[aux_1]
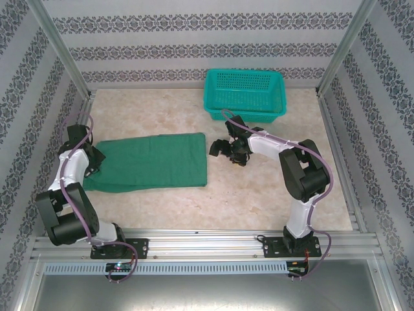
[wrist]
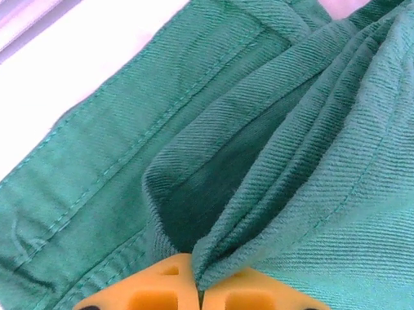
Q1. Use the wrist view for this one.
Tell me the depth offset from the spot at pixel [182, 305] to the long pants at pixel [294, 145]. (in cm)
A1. About 3.4 centimeters

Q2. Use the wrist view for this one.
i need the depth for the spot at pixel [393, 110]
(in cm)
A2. About 10.2 centimeters

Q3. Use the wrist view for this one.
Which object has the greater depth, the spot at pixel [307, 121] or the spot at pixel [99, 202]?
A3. The spot at pixel [99, 202]

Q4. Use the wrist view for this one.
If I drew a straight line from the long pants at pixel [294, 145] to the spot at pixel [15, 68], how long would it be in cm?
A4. About 14.7 centimeters

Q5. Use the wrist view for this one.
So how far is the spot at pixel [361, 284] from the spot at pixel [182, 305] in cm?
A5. About 7.1 centimeters

